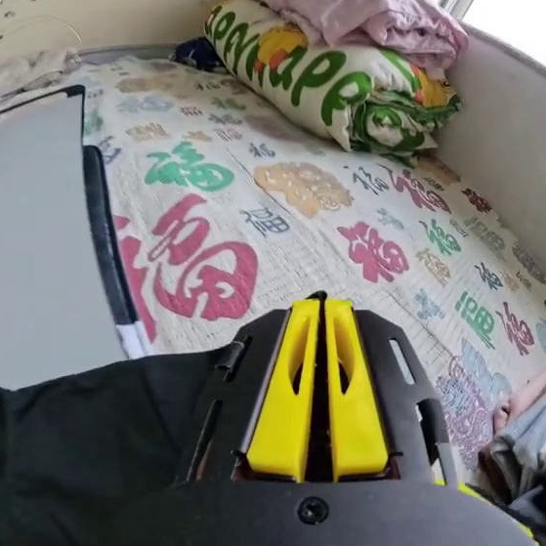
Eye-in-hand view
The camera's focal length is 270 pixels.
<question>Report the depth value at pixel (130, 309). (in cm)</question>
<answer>36.6</answer>
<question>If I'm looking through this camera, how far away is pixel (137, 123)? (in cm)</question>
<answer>76.9</answer>
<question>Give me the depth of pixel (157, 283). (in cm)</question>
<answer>41.7</answer>
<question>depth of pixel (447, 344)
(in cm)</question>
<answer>46.6</answer>
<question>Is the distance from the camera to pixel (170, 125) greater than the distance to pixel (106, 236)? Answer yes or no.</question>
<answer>yes</answer>
